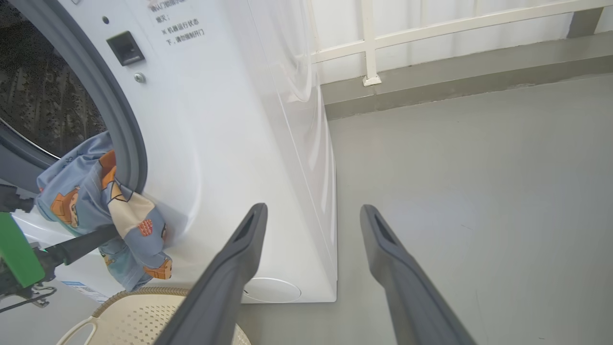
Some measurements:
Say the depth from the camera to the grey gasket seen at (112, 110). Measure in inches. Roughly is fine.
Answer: Approximately 8 in.
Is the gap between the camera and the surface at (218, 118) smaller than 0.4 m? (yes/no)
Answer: yes
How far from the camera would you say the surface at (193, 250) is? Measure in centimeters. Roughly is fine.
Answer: The surface at (193, 250) sits about 31 cm away.
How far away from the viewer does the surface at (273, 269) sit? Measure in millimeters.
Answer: That's 322 mm.
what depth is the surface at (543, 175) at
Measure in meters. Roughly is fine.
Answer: I'd say 0.49 m.
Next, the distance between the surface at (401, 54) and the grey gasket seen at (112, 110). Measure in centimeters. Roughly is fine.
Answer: Somewhere around 100 cm.
